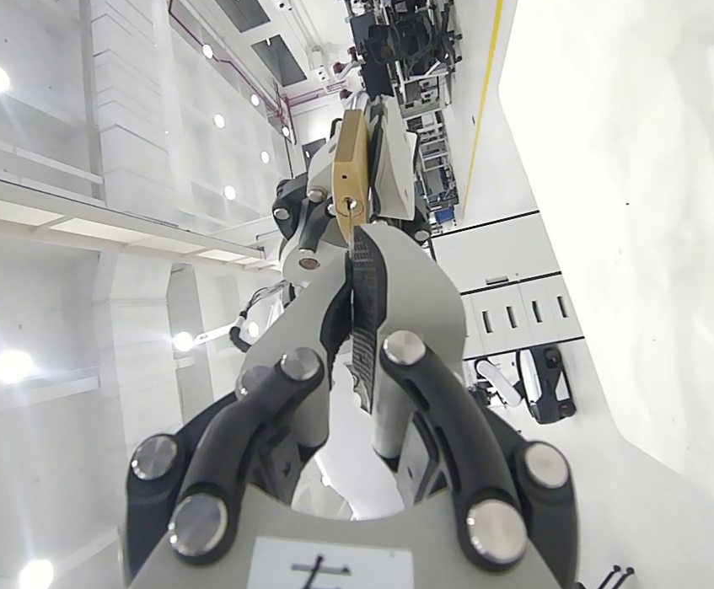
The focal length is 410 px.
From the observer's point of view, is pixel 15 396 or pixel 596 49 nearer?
pixel 596 49

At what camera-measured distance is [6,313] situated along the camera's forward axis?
3.11m

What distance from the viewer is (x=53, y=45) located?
3794 millimetres

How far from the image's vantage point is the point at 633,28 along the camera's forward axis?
29.5cm

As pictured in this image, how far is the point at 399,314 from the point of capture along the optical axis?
0.373 feet

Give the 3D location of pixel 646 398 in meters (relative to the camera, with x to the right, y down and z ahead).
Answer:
(0.331, 0.117, 0.472)

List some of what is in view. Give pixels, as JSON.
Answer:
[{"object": "lock", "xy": [348, 160]}, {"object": "keyhole", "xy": [351, 206]}]

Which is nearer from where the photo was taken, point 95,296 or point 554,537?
point 554,537

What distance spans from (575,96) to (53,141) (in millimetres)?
4827

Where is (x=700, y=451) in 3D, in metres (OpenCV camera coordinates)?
(0.324, 0.148, 0.388)

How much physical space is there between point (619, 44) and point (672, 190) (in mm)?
131

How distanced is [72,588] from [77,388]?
1700mm

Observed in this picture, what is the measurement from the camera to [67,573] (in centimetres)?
330.6

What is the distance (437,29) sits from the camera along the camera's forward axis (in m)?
4.68

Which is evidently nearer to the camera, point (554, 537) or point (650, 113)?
point (554, 537)

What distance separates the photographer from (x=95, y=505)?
3738 mm

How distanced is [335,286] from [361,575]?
0.09m

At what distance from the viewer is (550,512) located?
8.2 cm
